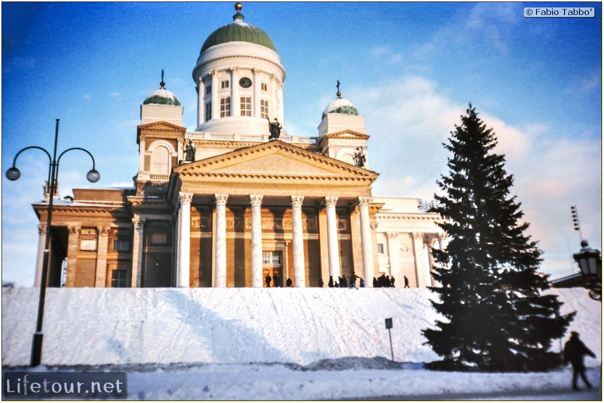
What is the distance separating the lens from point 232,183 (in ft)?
111

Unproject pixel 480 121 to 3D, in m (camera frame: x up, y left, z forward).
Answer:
(2.54, -5.63, 19.28)

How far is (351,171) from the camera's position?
115ft

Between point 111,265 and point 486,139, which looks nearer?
point 486,139

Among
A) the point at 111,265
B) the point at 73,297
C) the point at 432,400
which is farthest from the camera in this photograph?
the point at 111,265

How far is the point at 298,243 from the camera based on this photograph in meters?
33.3

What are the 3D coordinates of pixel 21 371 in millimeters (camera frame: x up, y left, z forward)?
(-4083, 6729, 14633)

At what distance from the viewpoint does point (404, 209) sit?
46.7 metres

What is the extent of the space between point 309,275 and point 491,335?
805 inches

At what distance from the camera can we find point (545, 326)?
53.5 ft

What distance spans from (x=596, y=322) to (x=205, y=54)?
38.0 metres

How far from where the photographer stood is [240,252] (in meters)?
36.1

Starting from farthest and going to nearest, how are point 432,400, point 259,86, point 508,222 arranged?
point 259,86, point 508,222, point 432,400

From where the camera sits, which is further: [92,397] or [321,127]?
[321,127]

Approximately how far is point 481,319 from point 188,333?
9.91 metres

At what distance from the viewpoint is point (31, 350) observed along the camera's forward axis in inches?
700

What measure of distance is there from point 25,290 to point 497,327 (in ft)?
57.3

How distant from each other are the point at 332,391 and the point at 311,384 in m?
0.51

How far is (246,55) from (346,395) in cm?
3760

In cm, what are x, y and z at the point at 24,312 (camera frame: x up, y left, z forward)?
(-390, 972, 2138)

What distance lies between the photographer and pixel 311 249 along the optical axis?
3703 centimetres

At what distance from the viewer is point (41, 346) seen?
55.9ft

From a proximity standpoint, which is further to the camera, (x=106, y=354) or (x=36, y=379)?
(x=106, y=354)
